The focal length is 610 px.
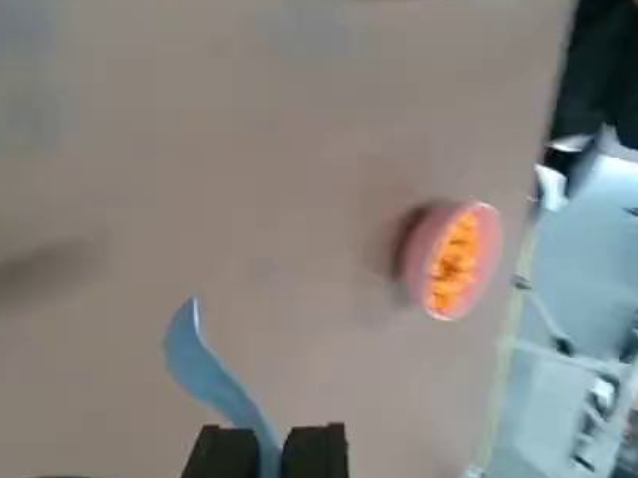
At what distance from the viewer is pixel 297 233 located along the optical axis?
52.4cm

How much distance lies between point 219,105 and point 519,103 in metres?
0.481

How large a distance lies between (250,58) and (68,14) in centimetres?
13.4

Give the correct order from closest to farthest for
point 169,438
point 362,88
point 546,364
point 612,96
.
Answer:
point 169,438 → point 362,88 → point 612,96 → point 546,364

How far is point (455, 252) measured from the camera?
681 mm

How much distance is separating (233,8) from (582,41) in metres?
0.867

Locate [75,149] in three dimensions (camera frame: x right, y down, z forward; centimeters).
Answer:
(-14.1, -5.2, 35.1)

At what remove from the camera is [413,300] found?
0.725 m

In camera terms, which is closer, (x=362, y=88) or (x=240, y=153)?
(x=240, y=153)

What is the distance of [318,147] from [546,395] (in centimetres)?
256.8

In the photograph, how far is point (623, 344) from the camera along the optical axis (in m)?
5.913

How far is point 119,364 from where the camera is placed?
422 millimetres

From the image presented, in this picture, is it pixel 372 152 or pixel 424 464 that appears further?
pixel 424 464

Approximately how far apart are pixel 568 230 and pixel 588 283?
907 millimetres

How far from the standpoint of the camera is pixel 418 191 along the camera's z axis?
65.0cm

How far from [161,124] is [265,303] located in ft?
0.630

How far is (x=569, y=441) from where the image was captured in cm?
274.2

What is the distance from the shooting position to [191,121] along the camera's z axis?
0.406 meters

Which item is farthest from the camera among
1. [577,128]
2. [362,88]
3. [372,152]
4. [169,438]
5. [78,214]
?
[577,128]

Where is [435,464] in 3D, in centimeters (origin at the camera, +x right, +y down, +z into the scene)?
(18.7, 36.4, 95.9)

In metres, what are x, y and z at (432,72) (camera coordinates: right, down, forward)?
(0.111, -0.163, 0.600)

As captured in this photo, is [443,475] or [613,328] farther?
[613,328]

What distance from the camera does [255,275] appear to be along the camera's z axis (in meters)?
0.501
